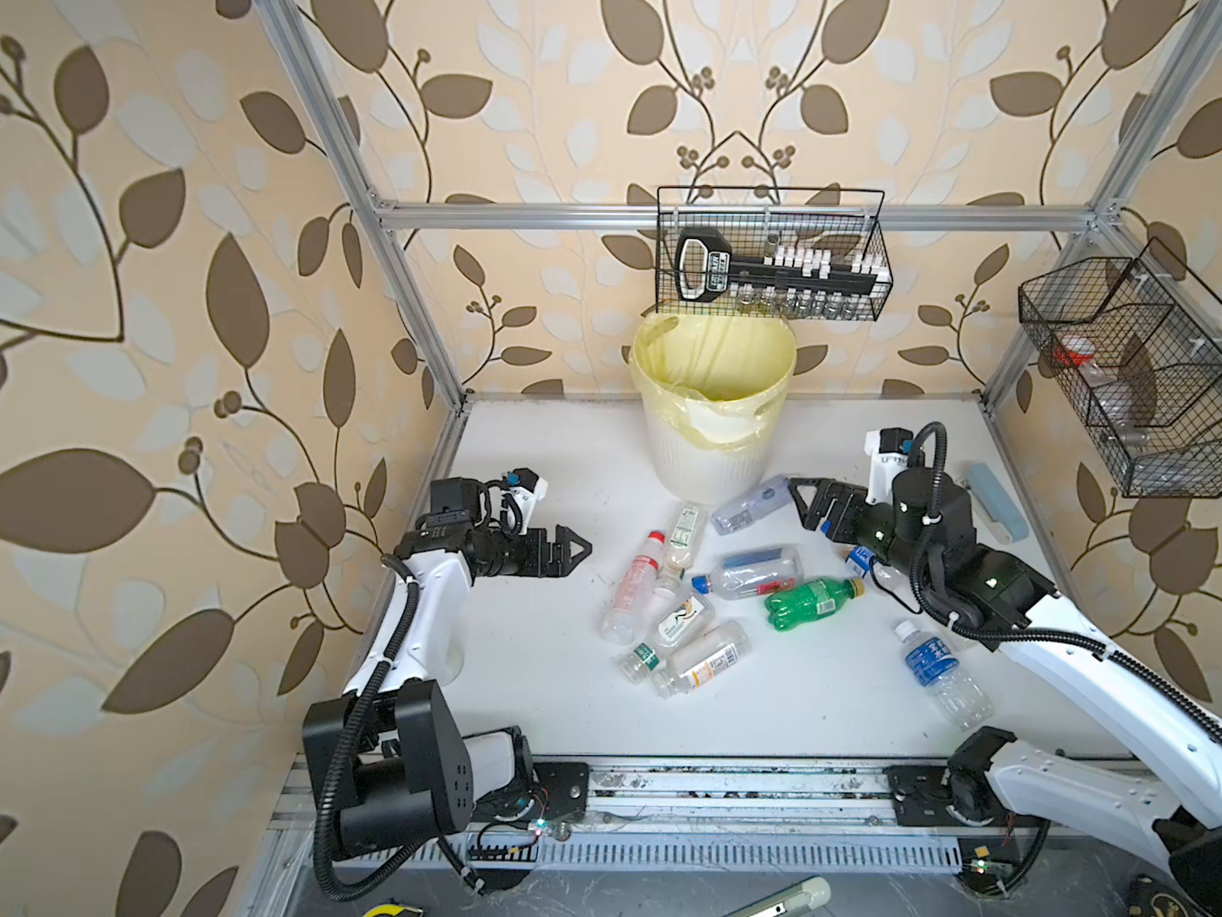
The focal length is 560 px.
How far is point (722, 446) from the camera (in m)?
0.878
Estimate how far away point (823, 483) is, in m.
0.644
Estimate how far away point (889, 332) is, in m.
1.129
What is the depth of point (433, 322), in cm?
112.1
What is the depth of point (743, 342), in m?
1.017
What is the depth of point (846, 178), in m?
0.901
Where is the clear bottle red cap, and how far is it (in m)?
(630, 597), 0.876 m
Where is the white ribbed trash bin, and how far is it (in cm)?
(713, 422), 83.7 cm
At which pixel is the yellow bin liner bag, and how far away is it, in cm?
(728, 378), 105.9 cm
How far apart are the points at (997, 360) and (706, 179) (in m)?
0.718
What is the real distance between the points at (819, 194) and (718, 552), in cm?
61.7
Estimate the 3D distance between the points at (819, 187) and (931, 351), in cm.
44.2
